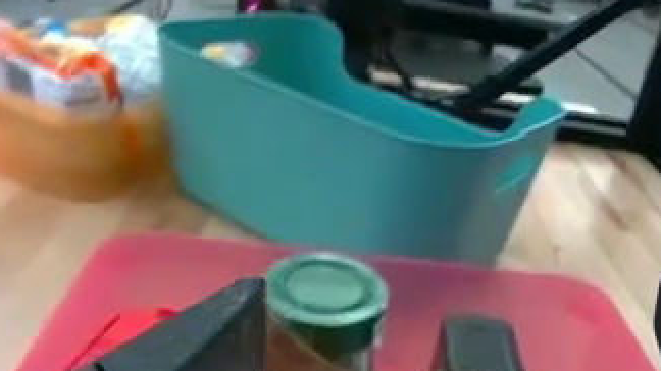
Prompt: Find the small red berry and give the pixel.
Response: I can't tell, because I don't see any small red berry.

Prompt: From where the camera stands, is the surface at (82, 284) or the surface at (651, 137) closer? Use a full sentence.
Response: The surface at (82, 284) and the surface at (651, 137) differ in depth, and the closer of them is the surface at (82, 284).

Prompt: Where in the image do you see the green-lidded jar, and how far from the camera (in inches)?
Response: (327, 288), 9 inches

